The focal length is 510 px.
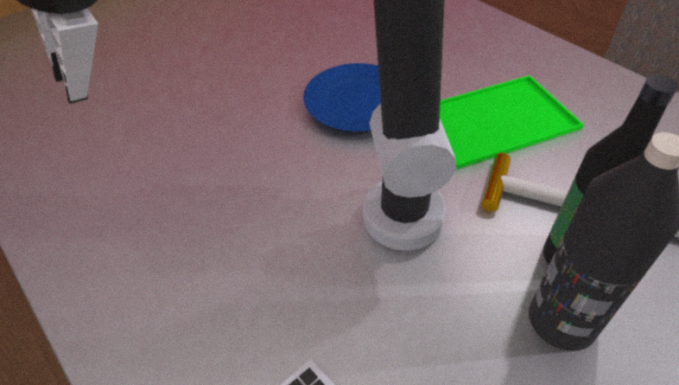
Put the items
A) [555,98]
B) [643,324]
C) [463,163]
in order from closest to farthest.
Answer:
1. [643,324]
2. [463,163]
3. [555,98]

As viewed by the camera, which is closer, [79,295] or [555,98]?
[79,295]

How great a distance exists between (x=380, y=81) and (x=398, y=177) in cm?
12.5

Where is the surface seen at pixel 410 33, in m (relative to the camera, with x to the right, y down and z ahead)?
(0.071, -0.158, 0.506)

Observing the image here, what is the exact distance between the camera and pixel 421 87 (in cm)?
55.8

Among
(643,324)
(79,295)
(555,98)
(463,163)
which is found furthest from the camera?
(555,98)

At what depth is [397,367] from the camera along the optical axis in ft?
2.069

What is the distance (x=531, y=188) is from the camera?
0.788m

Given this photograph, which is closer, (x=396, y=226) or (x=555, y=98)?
(x=396, y=226)

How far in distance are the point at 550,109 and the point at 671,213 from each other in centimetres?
52.6

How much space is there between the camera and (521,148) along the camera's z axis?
0.881 metres

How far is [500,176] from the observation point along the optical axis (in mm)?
804

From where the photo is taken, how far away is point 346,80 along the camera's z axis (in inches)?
40.01

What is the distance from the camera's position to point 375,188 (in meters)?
0.782

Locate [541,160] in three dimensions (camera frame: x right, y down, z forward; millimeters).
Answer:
(342, -54, 861)

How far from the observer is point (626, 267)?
0.499 meters

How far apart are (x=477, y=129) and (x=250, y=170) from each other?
1.340ft

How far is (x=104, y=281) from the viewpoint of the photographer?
0.726 metres

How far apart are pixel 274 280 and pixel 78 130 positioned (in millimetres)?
509

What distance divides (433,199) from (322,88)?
35.7 centimetres

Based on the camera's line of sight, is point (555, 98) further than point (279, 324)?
Yes

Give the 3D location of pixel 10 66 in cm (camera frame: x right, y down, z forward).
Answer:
(-69.4, -26.7, 108.9)

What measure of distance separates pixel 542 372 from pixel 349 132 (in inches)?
19.67
